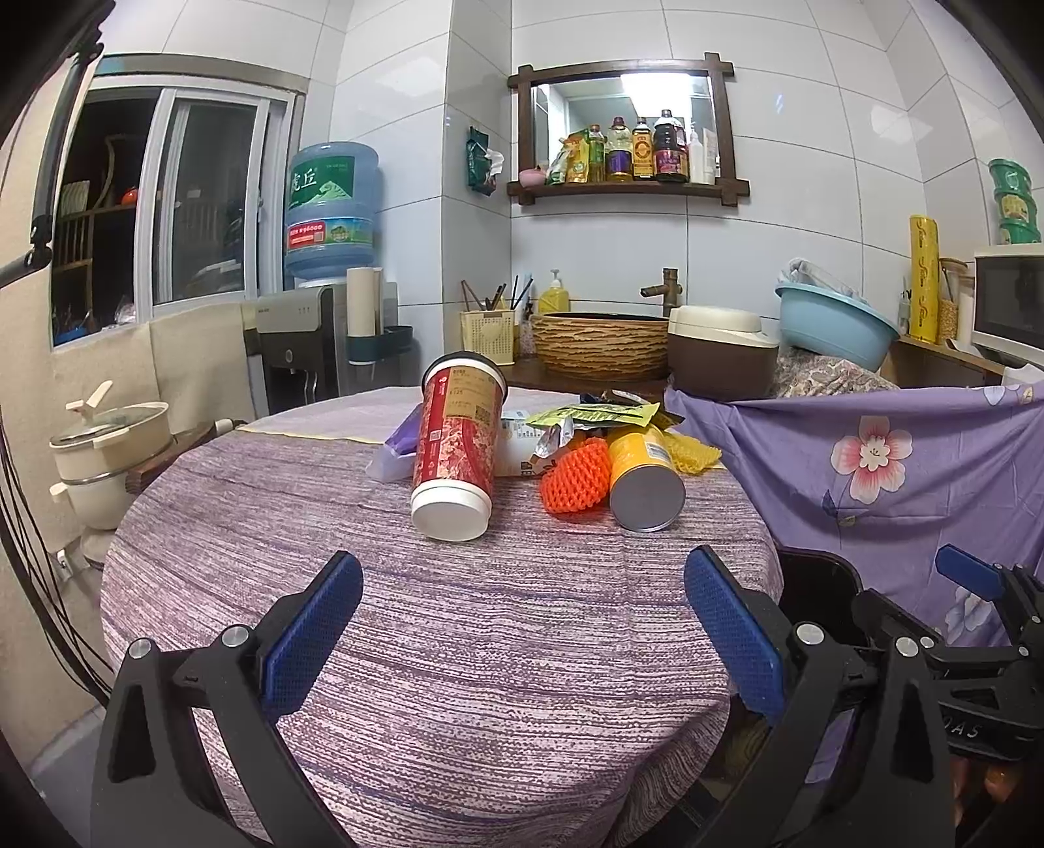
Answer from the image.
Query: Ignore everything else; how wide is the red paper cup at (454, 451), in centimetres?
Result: 6.6 centimetres
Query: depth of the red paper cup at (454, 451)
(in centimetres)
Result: 31.8 centimetres
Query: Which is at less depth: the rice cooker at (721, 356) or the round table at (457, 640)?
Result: the round table
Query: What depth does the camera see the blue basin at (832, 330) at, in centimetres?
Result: 65.4 centimetres
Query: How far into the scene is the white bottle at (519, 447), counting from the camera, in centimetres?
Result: 41.5 centimetres
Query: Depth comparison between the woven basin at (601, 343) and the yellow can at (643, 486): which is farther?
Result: the woven basin
